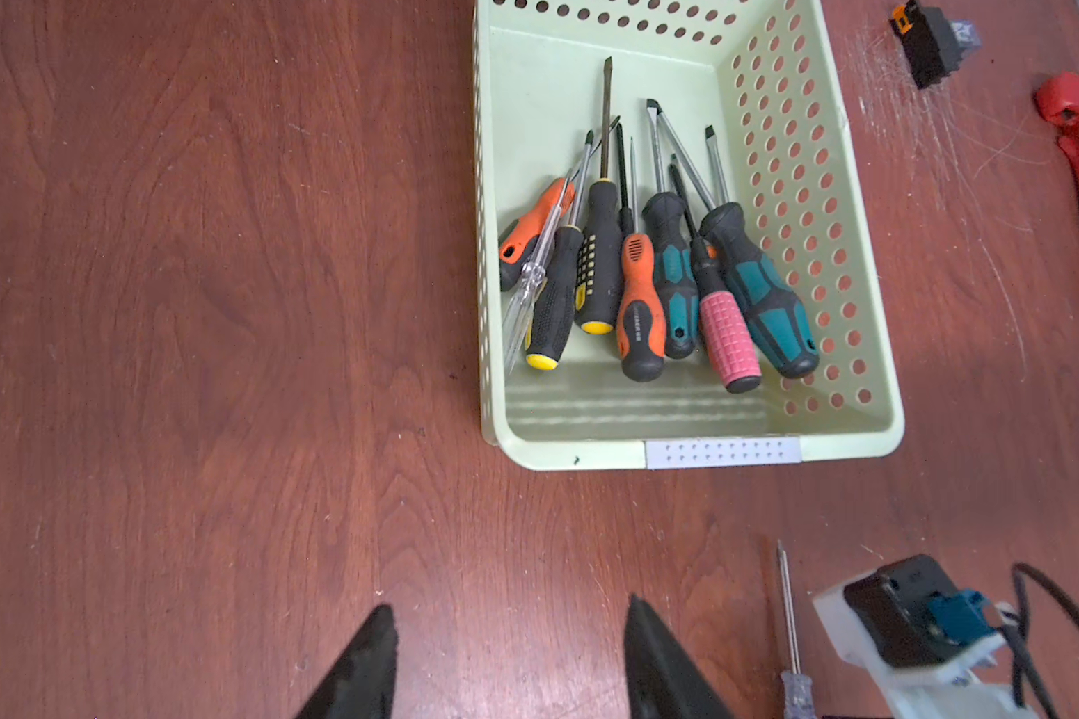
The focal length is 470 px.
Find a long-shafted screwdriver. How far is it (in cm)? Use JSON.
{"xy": [675, 286], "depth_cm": 29.0}
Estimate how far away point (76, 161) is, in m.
0.25
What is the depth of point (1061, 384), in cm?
38.3
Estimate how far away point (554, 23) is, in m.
0.33
